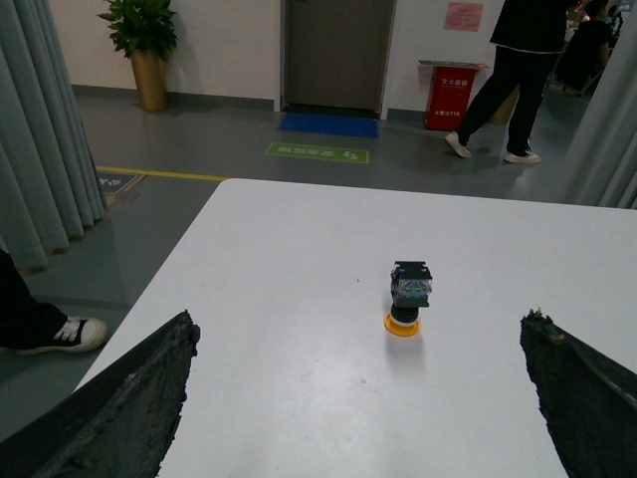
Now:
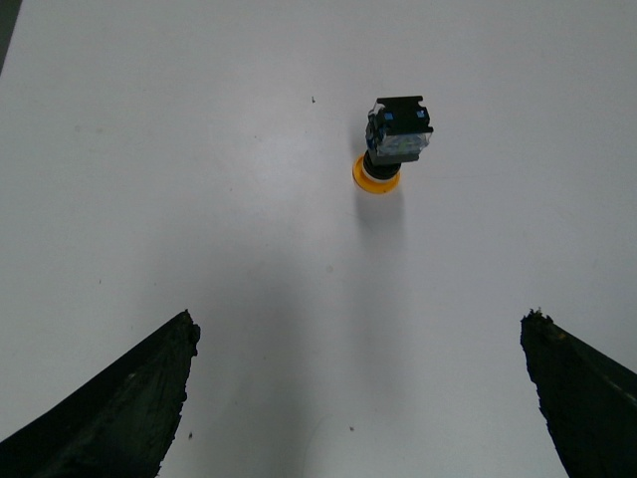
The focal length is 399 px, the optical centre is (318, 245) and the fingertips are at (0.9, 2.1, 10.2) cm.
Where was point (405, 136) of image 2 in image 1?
[414, 281]
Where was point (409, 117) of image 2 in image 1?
[416, 271]
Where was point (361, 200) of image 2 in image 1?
[390, 340]
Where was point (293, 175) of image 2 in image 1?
[340, 320]
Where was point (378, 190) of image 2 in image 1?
[404, 333]
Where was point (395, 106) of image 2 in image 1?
[407, 265]
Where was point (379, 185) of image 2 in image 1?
[404, 329]
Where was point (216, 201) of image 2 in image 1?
[284, 330]
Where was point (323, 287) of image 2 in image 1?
[358, 391]
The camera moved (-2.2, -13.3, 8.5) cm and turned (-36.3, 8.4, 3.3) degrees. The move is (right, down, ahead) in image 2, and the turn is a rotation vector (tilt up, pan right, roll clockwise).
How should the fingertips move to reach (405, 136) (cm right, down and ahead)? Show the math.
Match in image 1: (414, 281)
Lens distortion: small
Corrected for the turn = (414, 281) rotated by (36.3, -8.4, -3.3) degrees = (356, 1)
Shift in y = 1 - 136 = -135 px
Pixels from centre = 1 - 245 = -244 px
Depth = (focal length × move down - pixels from centre × move ahead) / shift = (399 × (-13.3) - (-244) × 8.5) / (-135) = (-5306.7 - (-2074)) / (-135) = -3232.7 / (-135) = 23.9 cm
Right of the camera = (x - centre x) × depth / focal length = (405 - 318) × 23.9 / 399 = 5.2 cm
Down from the camera = (y - centre y) × depth / focal length = (136 - 245) × 23.9 / 399 = -6.5 cm
From the fingertips = (right, down, depth) - fingertips = (5.2, -6.5, 23.9) - (0.9, 2.1, 10.2) = (4.3, -8.6, 13.7) cm
Between the fingers? no
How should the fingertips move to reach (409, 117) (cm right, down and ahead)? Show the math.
Match in image 1: (416, 271)
Lens distortion: small
Corrected for the turn = (416, 271) rotated by (36.3, -8.4, -3.3) degrees = (359, -12)
Shift in y = -12 - 117 = -129 px
Pixels from centre = -12 - 245 = -257 px
Depth = (focal length × move down - pixels from centre × move ahead) / shift = (399 × (-13.3) - (-257) × 8.5) / (-129) = (-5306.7 - (-2184.5)) / (-129) = -3122.2 / (-129) = 24.2 cm
Right of the camera = (x - centre x) × depth / focal length = (409 - 318) × 24.2 / 399 = 5.5 cm
Down from the camera = (y - centre y) × depth / focal length = (117 - 245) × 24.2 / 399 = -7.8 cm
From the fingertips = (right, down, depth) - fingertips = (5.5, -7.8, 24.2) - (0.9, 2.1, 10.2) = (4.6, -9.9, 14.0) cm
Between the fingers? no
